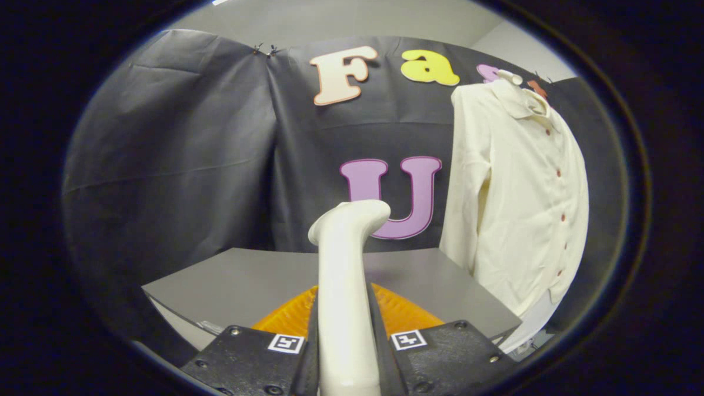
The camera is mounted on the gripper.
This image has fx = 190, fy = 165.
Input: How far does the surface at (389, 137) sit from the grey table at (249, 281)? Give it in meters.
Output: ~0.564 m
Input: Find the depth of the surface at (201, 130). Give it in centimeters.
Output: ~37.1 cm
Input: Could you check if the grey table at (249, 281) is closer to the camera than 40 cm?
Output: yes
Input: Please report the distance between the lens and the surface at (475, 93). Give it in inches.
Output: ~10.0 in
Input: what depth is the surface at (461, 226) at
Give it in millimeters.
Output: ~281 mm
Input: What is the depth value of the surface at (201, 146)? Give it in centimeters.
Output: ~37.6 cm
